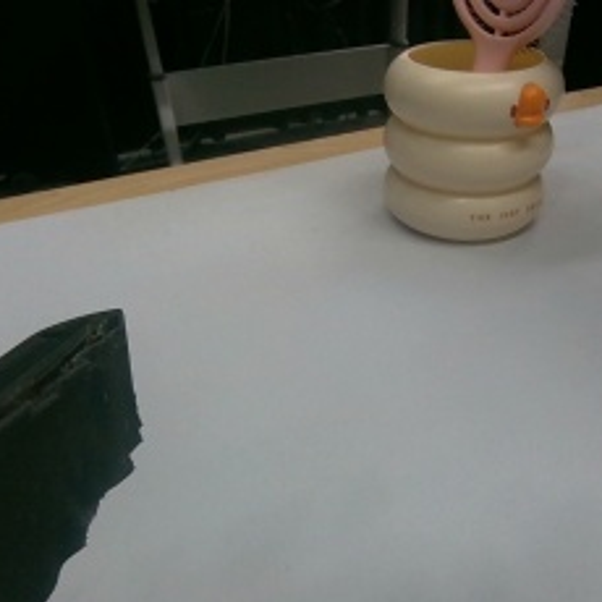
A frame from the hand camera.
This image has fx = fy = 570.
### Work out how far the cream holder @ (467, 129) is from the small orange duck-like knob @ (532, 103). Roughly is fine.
The cream holder @ (467, 129) and the small orange duck-like knob @ (532, 103) are 36 mm apart.

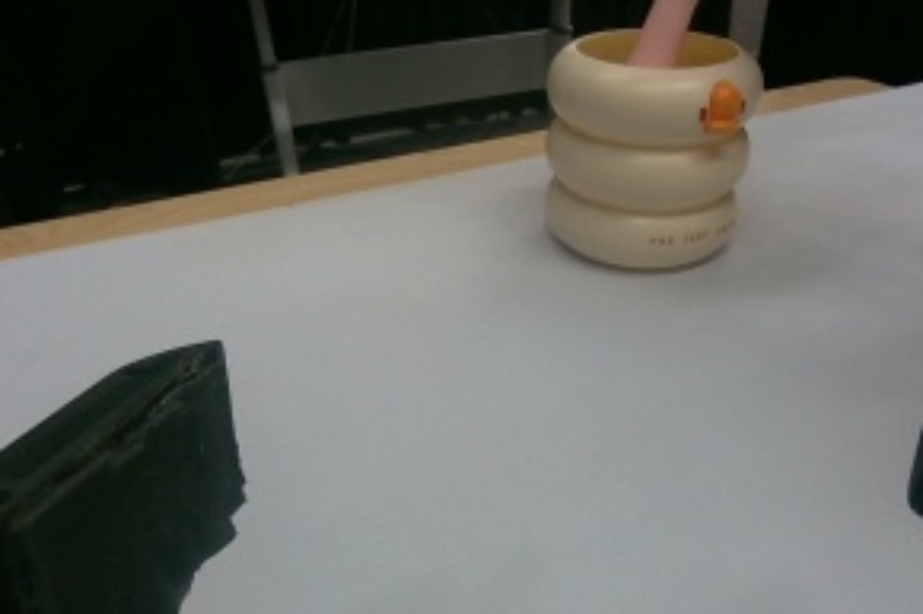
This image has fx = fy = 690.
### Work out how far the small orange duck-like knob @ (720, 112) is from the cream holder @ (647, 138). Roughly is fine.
The small orange duck-like knob @ (720, 112) and the cream holder @ (647, 138) are 33 mm apart.

